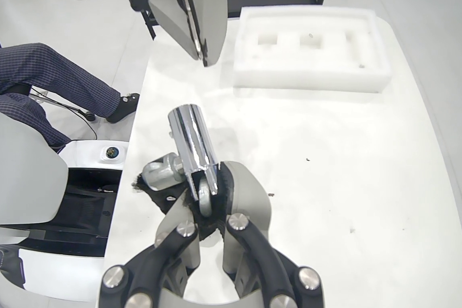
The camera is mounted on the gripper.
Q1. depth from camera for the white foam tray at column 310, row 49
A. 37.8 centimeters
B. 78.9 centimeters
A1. A

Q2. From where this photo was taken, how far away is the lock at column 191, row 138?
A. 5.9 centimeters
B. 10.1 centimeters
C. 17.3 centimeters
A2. B

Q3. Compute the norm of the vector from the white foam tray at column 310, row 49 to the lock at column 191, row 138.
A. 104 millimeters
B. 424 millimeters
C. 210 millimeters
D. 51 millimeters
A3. B

